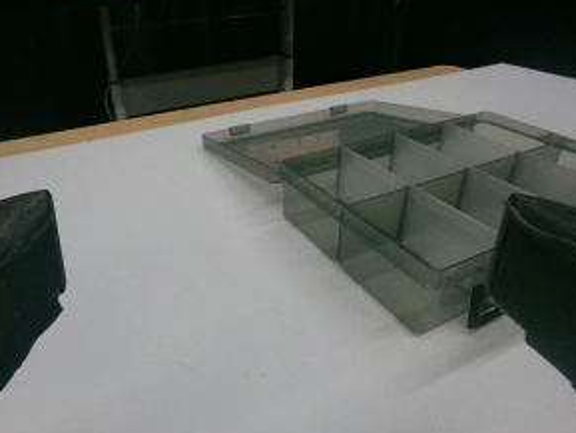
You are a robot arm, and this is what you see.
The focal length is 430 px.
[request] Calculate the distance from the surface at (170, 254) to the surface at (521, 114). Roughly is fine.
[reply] 17 inches
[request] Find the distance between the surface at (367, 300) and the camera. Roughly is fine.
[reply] 9 inches
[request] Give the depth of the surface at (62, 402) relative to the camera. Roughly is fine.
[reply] 7 inches
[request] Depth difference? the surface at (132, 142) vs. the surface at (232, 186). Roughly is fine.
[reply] 3 inches
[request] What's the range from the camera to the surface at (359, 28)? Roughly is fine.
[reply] 55 inches
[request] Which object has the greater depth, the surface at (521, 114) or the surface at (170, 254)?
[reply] The surface at (521, 114)
